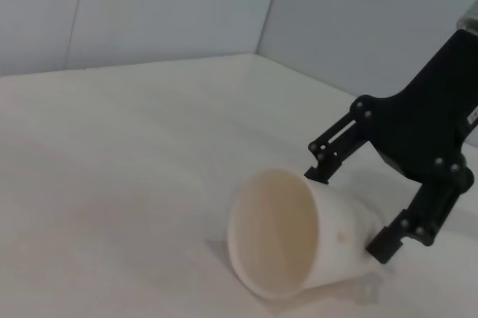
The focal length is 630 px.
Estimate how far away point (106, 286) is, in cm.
32.3
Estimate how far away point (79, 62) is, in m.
0.643
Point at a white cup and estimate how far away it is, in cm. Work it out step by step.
Pixel: (300, 235)
Edge pixels: (229, 249), (364, 208)
Apparent size = √((364 - 229)² + (249 - 208)²) = 141 px
Real size ≈ 8.7 cm
Depth = focal length × real size / apparent size = 630 × 8.7 / 141 = 38.9 cm
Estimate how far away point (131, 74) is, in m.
0.667
